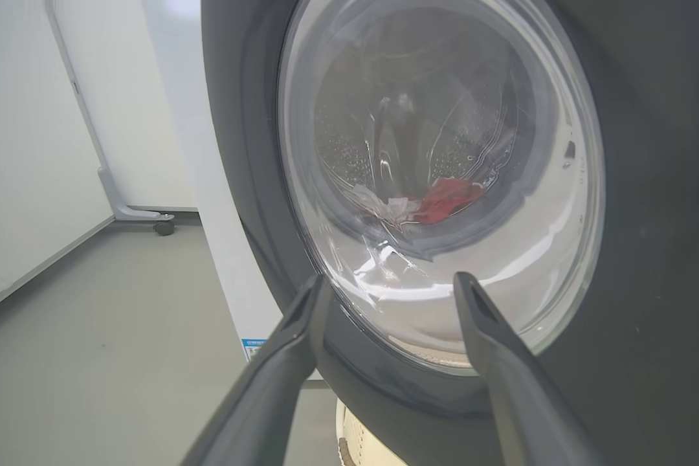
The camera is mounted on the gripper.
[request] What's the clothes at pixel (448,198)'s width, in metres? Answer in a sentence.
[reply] The real width of the clothes at pixel (448,198) is roughly 0.052 metres.
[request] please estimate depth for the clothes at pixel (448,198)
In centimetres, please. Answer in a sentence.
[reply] The estimated depth of the clothes at pixel (448,198) from the camera is 44.0 centimetres.
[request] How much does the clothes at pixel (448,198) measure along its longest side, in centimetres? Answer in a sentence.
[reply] The length of the clothes at pixel (448,198) is about 8.8 centimetres.
